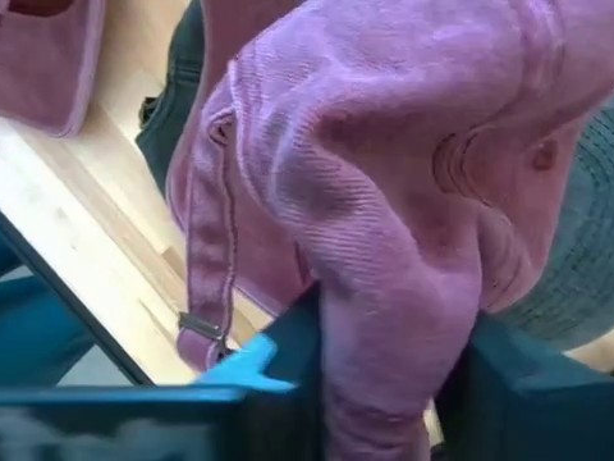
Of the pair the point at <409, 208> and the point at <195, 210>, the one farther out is the point at <195, 210>.
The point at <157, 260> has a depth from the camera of 304 millimetres.
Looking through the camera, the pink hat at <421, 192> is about 76 millimetres away.
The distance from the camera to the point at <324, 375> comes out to 77 millimetres.
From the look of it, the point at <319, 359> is 74 millimetres from the camera.
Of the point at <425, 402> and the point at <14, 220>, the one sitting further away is the point at <14, 220>.
